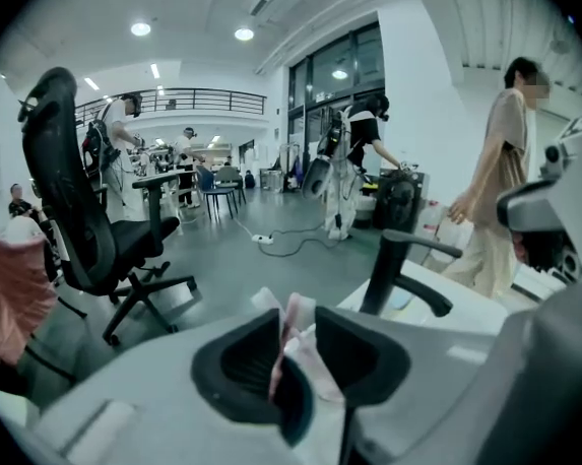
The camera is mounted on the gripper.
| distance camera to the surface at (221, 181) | 2.60 metres |
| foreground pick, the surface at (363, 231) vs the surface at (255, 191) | The surface at (363, 231) |
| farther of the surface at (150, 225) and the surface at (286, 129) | The surface at (286, 129) |
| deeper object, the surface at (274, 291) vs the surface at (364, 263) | The surface at (364, 263) |
